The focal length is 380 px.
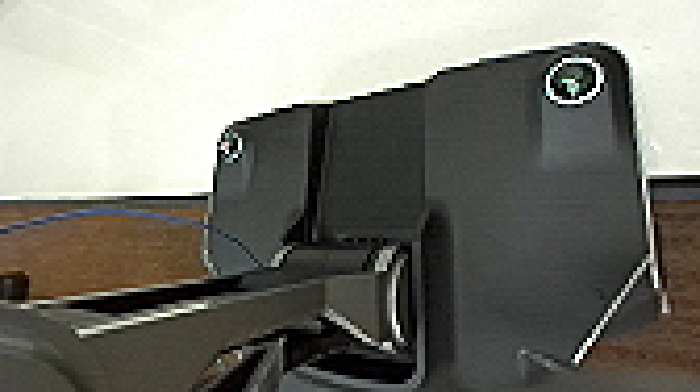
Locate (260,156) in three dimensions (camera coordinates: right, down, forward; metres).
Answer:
(-0.155, -0.069, 0.658)

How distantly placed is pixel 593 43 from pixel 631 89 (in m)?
0.065

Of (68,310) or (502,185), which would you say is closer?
(68,310)

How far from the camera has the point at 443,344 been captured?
437 millimetres

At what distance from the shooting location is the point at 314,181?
60.4 cm

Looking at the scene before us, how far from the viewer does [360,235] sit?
1.810 feet

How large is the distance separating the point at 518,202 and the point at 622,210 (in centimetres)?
9.8

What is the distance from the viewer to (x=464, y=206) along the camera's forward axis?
45.4cm

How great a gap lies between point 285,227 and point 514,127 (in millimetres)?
357

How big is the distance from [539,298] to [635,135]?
0.196 m

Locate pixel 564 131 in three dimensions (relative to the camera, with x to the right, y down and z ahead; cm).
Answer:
(24.1, -7.2, 42.0)

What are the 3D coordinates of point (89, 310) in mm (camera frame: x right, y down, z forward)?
(-145, 64, 209)

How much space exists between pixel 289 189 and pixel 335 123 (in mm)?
139

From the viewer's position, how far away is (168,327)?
7.75 inches

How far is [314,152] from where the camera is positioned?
61.0 cm

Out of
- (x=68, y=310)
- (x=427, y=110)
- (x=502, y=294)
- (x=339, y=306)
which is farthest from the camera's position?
(x=427, y=110)

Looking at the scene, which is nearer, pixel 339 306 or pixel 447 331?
pixel 339 306

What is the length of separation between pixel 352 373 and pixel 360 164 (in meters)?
0.299

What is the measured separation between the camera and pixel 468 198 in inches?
17.90

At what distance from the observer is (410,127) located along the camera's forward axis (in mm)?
558

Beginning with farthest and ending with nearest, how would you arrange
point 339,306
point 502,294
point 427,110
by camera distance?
point 427,110
point 502,294
point 339,306

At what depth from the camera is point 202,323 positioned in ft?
0.704

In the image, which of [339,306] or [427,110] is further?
[427,110]
